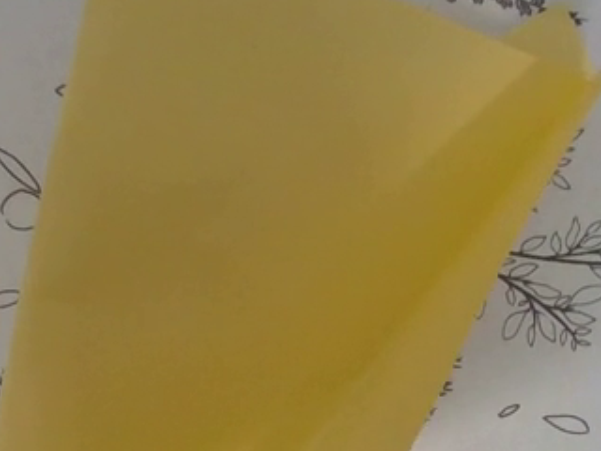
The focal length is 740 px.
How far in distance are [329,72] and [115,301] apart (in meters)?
0.049

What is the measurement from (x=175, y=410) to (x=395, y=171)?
0.053 metres

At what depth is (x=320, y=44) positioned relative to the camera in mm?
118

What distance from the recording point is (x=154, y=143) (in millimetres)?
117

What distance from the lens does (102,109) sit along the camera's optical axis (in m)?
0.117

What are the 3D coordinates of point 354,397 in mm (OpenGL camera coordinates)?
(9, -29, -123)

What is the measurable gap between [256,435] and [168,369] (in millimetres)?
19

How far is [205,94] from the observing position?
0.383ft

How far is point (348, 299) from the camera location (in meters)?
0.121

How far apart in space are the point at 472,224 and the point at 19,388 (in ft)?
0.260

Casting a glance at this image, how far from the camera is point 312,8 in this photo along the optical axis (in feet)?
0.387

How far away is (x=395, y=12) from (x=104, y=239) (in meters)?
0.058

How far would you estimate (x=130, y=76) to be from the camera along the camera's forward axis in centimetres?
11.6

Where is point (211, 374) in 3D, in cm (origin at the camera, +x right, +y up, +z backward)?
(-1.5, -2.5, -12.0)

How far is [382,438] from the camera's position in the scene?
0.407 feet

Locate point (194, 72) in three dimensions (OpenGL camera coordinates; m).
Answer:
(-0.016, 0.023, -0.117)

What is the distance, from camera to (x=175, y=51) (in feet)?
0.382
